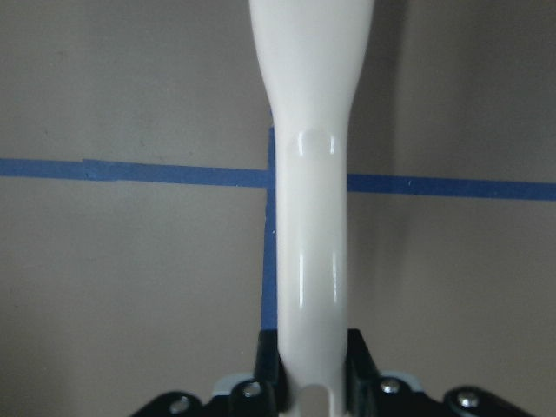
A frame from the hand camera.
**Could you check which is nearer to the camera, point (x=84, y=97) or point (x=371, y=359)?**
point (x=371, y=359)

